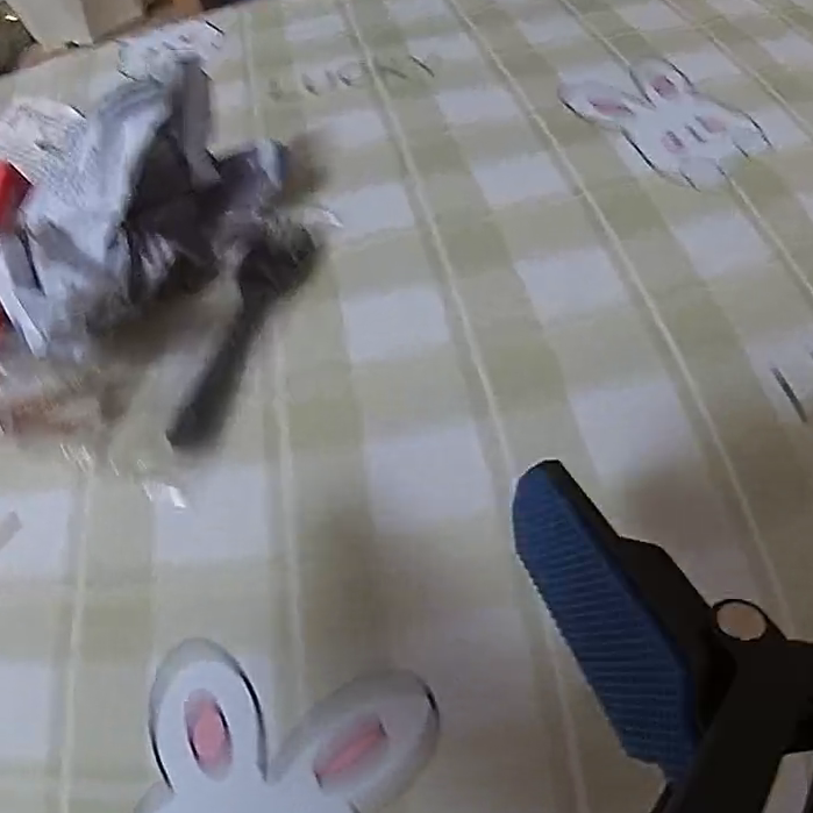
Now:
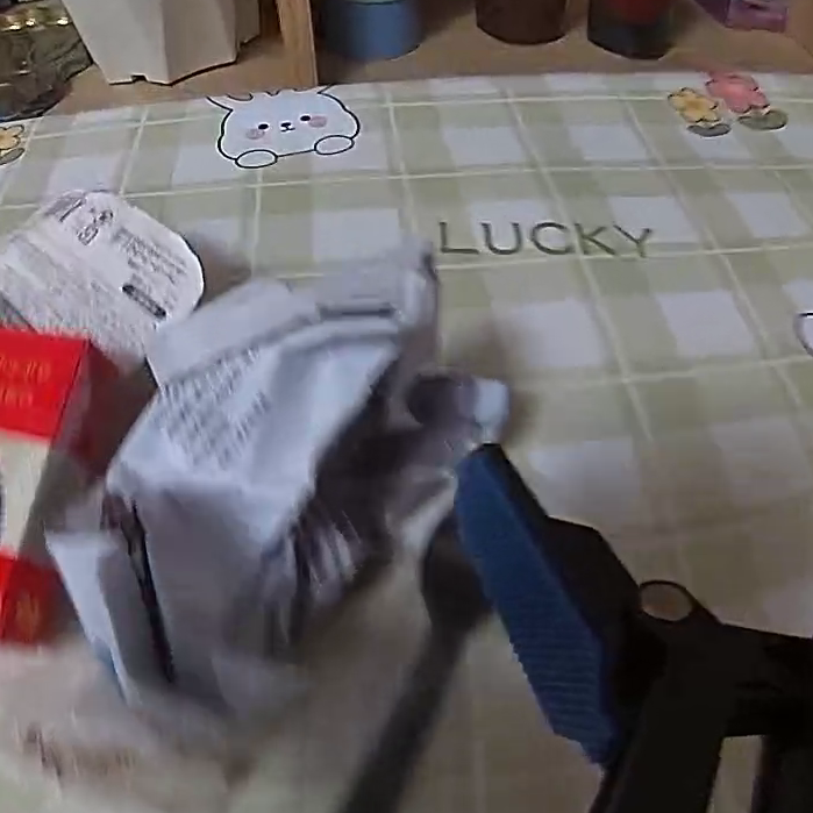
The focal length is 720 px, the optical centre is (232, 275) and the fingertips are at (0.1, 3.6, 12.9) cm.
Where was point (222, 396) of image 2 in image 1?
[74, 156]
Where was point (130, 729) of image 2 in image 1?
[40, 377]
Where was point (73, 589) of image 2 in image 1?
out of view
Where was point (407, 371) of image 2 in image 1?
[200, 136]
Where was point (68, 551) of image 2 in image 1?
out of view
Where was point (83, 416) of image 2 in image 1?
[8, 210]
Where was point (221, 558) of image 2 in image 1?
[84, 252]
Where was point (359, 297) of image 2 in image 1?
[144, 78]
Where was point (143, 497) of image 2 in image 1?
[33, 222]
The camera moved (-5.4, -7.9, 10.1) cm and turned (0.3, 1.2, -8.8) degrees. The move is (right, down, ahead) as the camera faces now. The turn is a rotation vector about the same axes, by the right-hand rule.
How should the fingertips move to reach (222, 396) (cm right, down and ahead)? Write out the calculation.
In image 1: (74, 156)
Lens distortion: small
With the camera's turn undone = (74, 156) rotated by (-0.3, -1.2, 8.8) degrees = (78, 135)
Parallax in y = 135 − 396 = -261 px
Pixels from centre = 135 − 275 = -140 px
Depth = (focal length × move down − pixels from centre × move ahead) ÷ parallax = (720 × (-7.9) − (-140) × 10.1) ÷ (-261) = (-5688 − (-1414)) ÷ (-261) = -4274 ÷ (-261) = 16.4 cm
Right of the camera = (x − centre x) × depth ÷ focal length = (222 − 232) × 16.4 ÷ 720 = -0.2 cm
Down from the camera = (y − centre y) × depth ÷ focal length = (396 − 275) × 16.4 ÷ 720 = 2.8 cm
Offset = (right, down, depth) − fingertips = (-0.2, 2.8, 16.4) − (0.1, 3.6, 12.9) = (-0.3, -0.8, 3.5) cm
Would the fingertips close on that exact spot? no
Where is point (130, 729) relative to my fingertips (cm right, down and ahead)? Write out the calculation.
In image 1: (40, 377)
Lens distortion: too large to triangulate
Depth ≈ 15.6 cm
Right of the camera ≈ -2.6 cm
Down from the camera ≈ 11.6 cm
Offset = (right, down, depth) − fingertips = (-2.6, 11.6, 15.6) − (0.1, 3.6, 12.9) = (-2.7, 8.0, 2.7) cm
Would the fingertips close on that exact spot? no
